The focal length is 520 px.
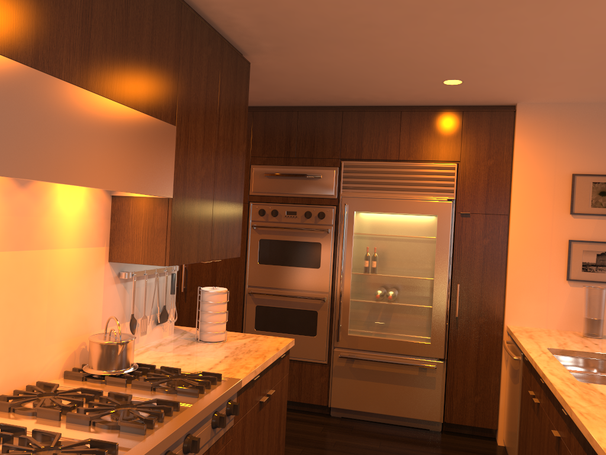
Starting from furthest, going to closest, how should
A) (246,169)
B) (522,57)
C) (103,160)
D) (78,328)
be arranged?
1. (246,169)
2. (522,57)
3. (78,328)
4. (103,160)

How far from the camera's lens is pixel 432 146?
415 cm

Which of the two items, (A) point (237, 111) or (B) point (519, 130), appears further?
(B) point (519, 130)

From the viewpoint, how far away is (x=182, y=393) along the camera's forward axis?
2003mm

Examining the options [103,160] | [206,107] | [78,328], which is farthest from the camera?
[206,107]

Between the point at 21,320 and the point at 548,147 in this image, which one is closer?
the point at 21,320

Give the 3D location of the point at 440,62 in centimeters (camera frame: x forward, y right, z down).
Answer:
(311, 81, -98)

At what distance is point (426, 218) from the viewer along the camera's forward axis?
4.16 meters

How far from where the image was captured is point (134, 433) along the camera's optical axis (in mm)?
1632

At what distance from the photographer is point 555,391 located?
2375 millimetres

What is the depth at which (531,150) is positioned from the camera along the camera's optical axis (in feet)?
12.9

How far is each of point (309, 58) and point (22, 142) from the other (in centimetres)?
204

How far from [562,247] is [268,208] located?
90.9 inches

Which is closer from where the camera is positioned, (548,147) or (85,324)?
(85,324)

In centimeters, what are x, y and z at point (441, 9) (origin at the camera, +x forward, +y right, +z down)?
(237, 63, -98)

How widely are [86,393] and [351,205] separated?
108 inches

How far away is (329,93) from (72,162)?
102 inches

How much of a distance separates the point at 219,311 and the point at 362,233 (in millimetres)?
1740

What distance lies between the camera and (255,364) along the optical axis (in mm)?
2507

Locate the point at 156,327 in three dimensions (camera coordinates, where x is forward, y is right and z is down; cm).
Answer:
(286, -80, 54)

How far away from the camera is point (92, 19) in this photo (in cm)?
174

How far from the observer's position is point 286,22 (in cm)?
262

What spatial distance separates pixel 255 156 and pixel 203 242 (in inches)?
77.4
